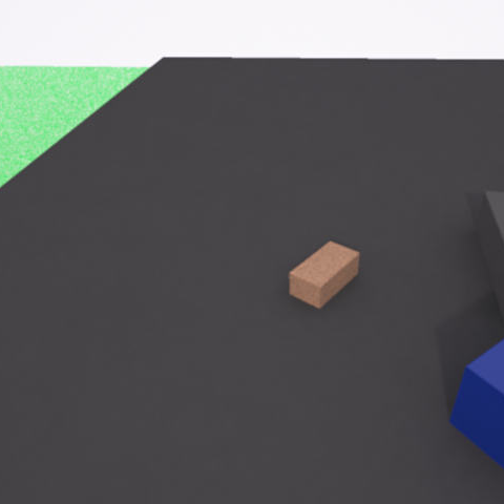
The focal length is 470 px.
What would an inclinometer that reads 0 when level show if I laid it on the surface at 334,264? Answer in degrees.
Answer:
1 degree.
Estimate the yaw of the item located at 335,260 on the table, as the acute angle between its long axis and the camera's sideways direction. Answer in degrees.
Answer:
48 degrees.
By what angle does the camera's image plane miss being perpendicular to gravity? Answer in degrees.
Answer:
56 degrees.
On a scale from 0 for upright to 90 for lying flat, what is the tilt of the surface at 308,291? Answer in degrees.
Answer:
0 degrees.
